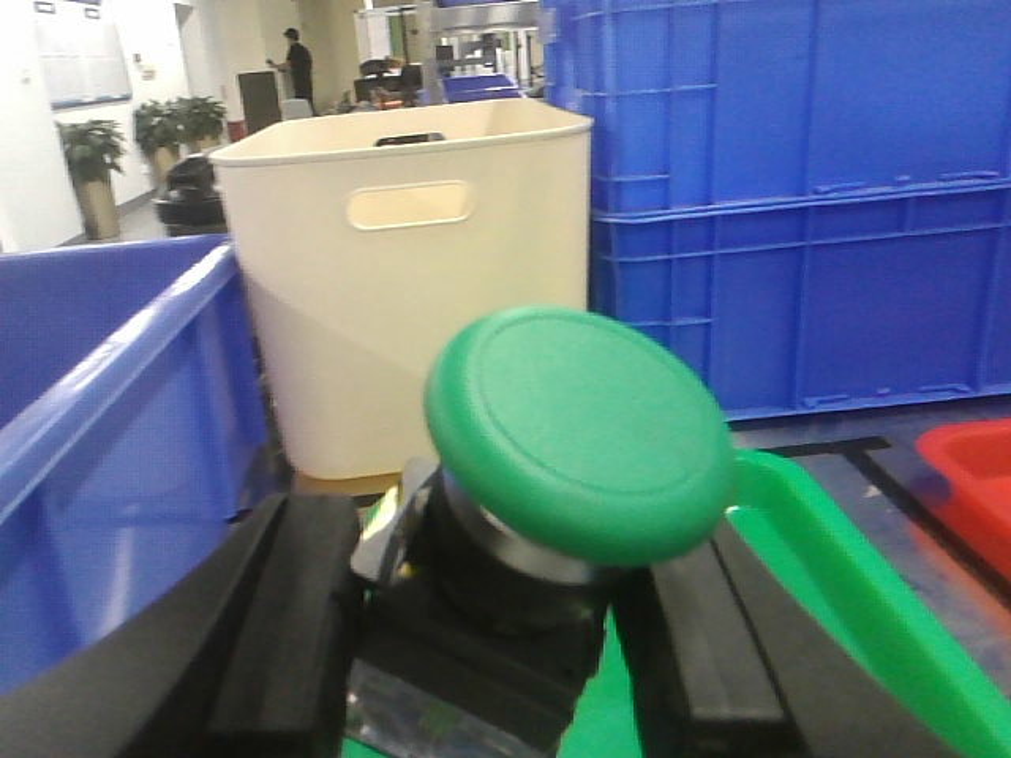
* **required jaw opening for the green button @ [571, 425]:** 3.6 cm
